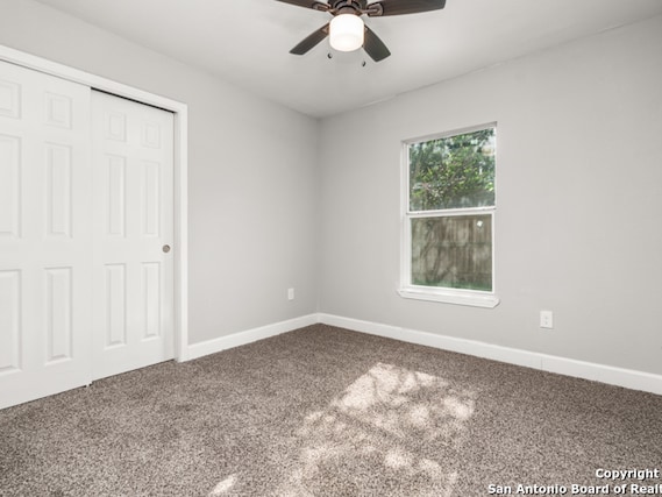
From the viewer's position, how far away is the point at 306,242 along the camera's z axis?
13.8 feet

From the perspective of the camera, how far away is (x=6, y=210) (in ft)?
6.99

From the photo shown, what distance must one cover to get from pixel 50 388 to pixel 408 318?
2.89 metres

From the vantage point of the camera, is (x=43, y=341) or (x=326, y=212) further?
(x=326, y=212)

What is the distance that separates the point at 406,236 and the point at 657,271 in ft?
6.22

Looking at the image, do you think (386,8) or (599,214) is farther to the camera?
(599,214)

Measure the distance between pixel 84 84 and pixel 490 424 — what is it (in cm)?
331

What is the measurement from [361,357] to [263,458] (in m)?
1.53

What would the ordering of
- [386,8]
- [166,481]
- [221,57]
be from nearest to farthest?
[166,481] → [386,8] → [221,57]

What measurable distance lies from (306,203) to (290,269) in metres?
0.80

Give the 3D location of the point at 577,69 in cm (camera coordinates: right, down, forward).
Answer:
(179, -130, 263)

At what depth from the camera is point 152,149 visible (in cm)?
285

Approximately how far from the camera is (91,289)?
2.49 m

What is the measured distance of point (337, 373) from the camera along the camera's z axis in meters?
2.71

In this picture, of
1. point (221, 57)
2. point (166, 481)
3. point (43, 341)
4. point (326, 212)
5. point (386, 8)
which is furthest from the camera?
point (326, 212)

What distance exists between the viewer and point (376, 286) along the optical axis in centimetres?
383

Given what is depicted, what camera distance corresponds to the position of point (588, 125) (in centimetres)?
259

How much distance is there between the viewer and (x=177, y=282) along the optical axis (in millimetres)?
2982

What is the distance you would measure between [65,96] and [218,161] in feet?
3.87

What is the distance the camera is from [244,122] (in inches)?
137

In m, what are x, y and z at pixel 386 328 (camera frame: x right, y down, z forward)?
(0.57, 0.83, 3.72)

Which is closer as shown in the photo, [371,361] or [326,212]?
[371,361]

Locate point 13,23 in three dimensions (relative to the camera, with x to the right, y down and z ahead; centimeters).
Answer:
(-190, -134, 212)
